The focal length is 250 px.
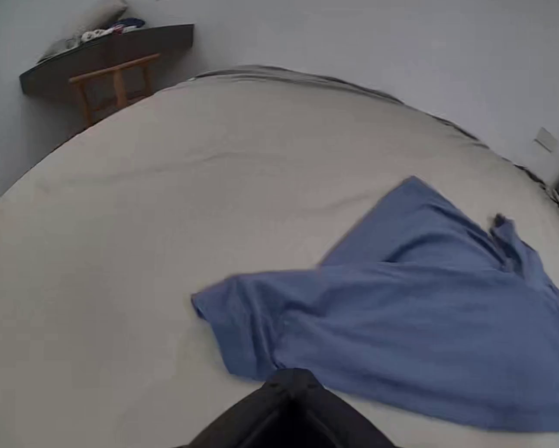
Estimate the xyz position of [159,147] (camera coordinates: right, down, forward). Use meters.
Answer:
(-0.214, -0.143, 0.402)

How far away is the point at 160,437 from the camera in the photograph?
0.114 meters

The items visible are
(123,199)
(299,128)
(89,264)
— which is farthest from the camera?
(299,128)

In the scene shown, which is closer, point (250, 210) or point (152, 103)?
point (250, 210)

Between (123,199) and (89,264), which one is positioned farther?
(123,199)

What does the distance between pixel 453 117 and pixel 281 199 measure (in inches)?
47.96

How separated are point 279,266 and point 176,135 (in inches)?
13.99

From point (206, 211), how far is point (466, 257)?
0.339m

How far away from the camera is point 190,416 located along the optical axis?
0.129 metres

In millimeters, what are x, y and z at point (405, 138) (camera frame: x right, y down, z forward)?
(343, -249, 611)

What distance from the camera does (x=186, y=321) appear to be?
18.8cm

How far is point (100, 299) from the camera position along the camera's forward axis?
186mm

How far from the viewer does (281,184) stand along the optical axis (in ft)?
1.135

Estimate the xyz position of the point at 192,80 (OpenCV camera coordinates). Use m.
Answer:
(-0.332, -0.558, 0.816)

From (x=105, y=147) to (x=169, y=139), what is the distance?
0.459 feet

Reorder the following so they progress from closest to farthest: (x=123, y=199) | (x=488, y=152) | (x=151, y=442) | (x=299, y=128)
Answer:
(x=151, y=442)
(x=123, y=199)
(x=299, y=128)
(x=488, y=152)

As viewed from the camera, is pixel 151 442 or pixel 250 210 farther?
pixel 250 210

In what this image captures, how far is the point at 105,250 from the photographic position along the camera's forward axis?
0.754 ft

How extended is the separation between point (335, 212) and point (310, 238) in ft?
0.210

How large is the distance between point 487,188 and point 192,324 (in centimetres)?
74.4

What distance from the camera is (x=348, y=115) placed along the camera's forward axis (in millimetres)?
654

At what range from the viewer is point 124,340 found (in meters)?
0.163

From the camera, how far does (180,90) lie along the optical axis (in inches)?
27.38
